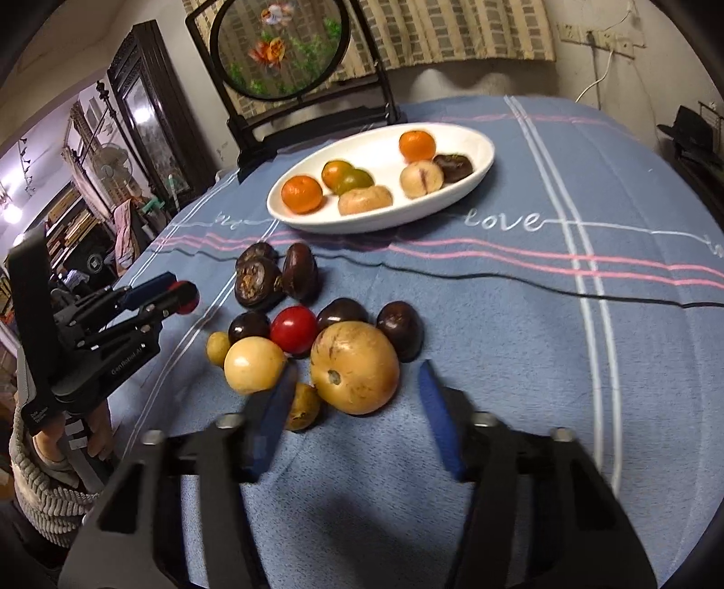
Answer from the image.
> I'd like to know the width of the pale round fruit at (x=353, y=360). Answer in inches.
1.7 in
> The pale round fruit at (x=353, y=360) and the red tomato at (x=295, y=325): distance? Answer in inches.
2.2 in
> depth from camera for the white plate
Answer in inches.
14.0 in
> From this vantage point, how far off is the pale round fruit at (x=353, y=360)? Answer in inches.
4.7 in
